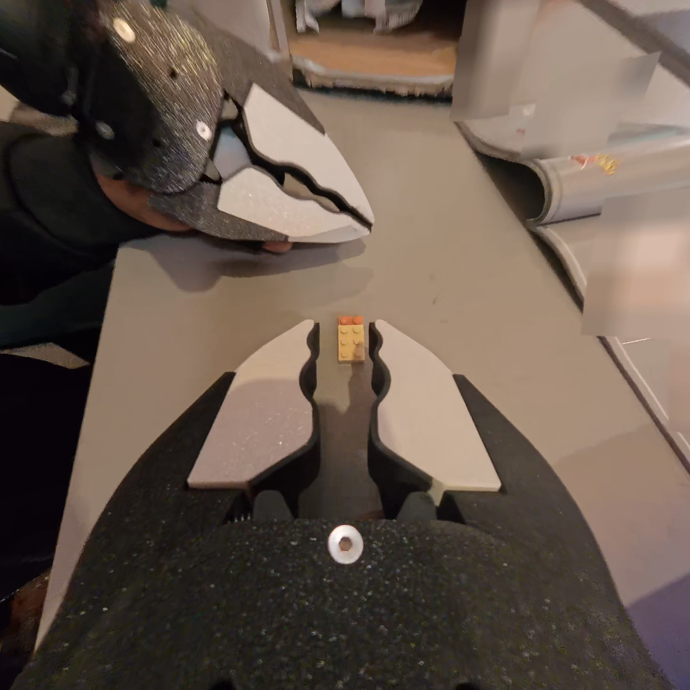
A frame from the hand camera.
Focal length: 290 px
Tell me how far into the scene the grey table at (448, 224) sits, measured from the camera.
A: 151 mm
B: 100 mm
C: 228 mm
D: 345 mm
C
Looking at this photo, is pixel (414, 397) farther from the camera than pixel (494, 130)?
A: No
B: Yes
A
Can you tell how far pixel (375, 422) is from the camera?
A: 163 mm
B: 336 mm
C: 79 mm
C
How much extra distance from the camera does pixel (150, 209) have compared with pixel (448, 450)?
A: 111 mm
B: 61 mm
A
Find the distance between the grey table at (448, 224) and pixel (403, 204).
A: 59 mm
B: 40 mm
B
depth of pixel (399, 619)
A: 42 mm
B: 5 mm
C: 21 mm
D: 10 mm
A
How far from pixel (150, 209) is pixel (414, 397)?
A: 199 mm
B: 105 mm
A
What's the range from the camera to pixel (403, 204)?
A: 520 mm
B: 1135 mm
C: 239 mm
C
